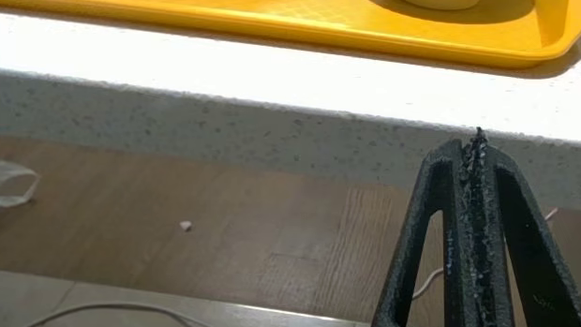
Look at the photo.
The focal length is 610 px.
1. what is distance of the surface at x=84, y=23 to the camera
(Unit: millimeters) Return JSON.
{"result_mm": 352}
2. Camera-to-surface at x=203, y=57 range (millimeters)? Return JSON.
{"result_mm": 321}
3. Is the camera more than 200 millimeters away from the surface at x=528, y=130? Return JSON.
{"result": true}
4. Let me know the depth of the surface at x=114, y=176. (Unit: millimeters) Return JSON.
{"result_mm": 1749}
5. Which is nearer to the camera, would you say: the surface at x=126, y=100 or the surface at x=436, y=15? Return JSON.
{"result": "surface at x=126, y=100"}
